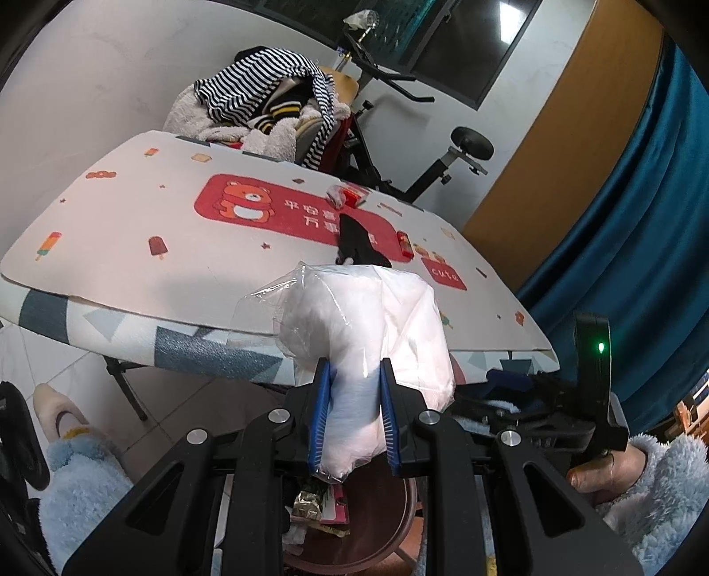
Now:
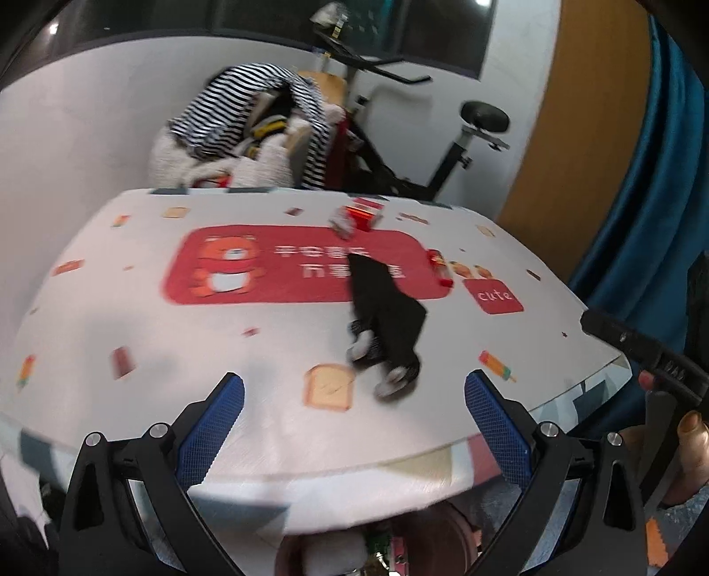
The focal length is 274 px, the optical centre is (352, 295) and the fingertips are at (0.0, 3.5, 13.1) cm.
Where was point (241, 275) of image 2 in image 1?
[257, 211]
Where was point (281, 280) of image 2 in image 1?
[287, 222]
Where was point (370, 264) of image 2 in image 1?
[357, 225]
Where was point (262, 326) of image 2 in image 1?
[273, 245]
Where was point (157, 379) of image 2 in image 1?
[189, 261]
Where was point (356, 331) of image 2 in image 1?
[341, 262]
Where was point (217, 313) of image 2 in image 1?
[239, 230]
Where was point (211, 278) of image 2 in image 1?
[234, 208]
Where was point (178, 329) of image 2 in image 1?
[208, 234]
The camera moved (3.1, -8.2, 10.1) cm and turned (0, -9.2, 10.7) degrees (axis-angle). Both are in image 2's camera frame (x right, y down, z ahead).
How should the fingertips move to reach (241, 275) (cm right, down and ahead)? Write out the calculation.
Same point in image 1: (257, 211)
Lens distortion: too large to triangulate
Estimated depth ≈ 31.2 cm
Right of the camera ≈ -13.5 cm
Down from the camera ≈ -2.3 cm
Offset = (right, down, depth) - fingertips = (-13.5, -2.3, 31.2) - (0.0, 3.5, 13.1) = (-13.5, -5.8, 18.1) cm
Between the fingers? no
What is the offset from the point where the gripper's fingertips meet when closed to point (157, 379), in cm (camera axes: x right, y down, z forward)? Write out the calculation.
Same point in image 1: (189, 261)
Lens distortion: too large to triangulate
Estimated depth ≈ 18.9 cm
Right of the camera ≈ -17.4 cm
Down from the camera ≈ 7.5 cm
Offset = (right, down, depth) - fingertips = (-17.4, 7.5, 18.9) - (0.0, 3.5, 13.1) = (-17.4, 4.0, 5.8) cm
Between the fingers? no
